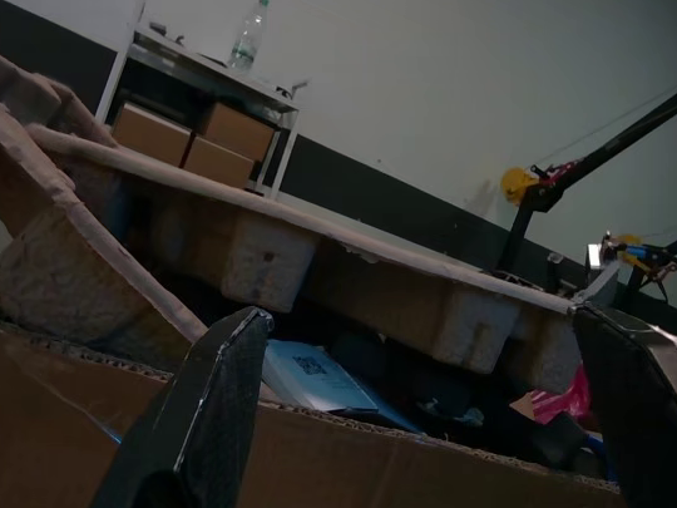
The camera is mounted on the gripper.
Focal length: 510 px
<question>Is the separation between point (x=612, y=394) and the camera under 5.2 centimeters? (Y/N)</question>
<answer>N</answer>
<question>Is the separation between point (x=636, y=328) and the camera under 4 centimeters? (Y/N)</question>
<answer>N</answer>
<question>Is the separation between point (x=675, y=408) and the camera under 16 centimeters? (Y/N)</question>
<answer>Y</answer>
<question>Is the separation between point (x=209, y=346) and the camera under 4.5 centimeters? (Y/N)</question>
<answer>N</answer>
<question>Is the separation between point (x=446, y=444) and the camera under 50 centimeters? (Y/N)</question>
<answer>Y</answer>
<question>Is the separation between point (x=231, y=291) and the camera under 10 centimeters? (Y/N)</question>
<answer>N</answer>
